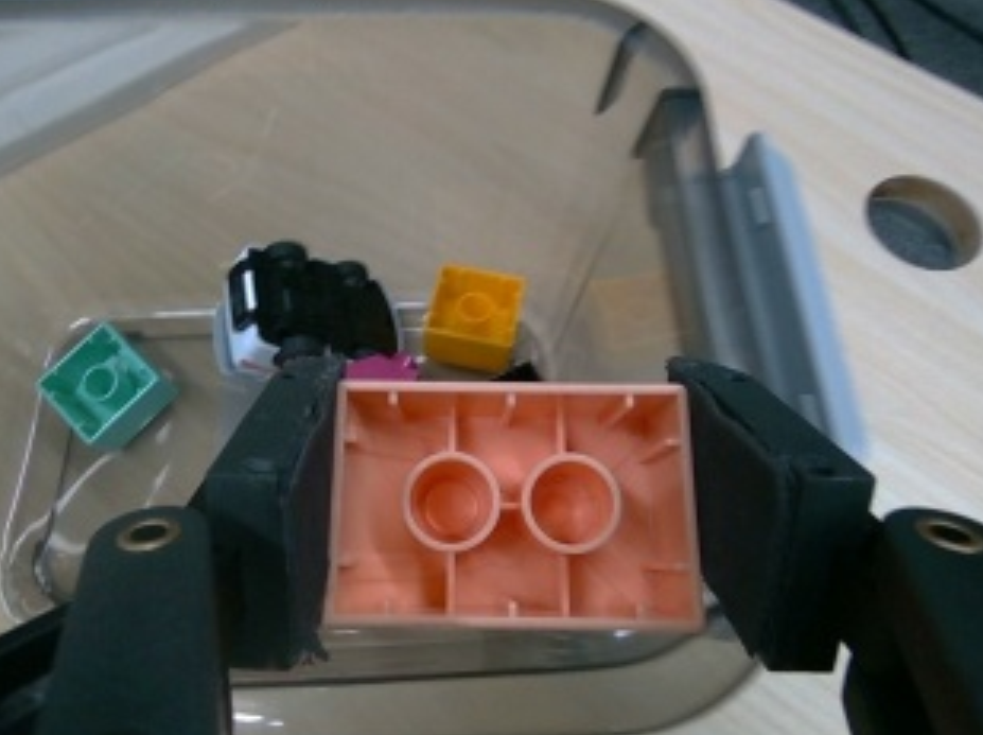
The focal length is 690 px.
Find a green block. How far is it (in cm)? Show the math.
Position in the image: (103, 386)
Endpoints: (69, 354), (141, 426)
Size in pixels = sqrt((141 - 69)**2 + (426 - 354)**2) = 102 px
Actual size ~ 3.5 cm
Depth = focal length * actual size / size in pixels = 690 * 3.5 / 102 = 23.7 cm
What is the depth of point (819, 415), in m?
0.14
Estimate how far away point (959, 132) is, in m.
0.32
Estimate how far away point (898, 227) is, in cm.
30.9
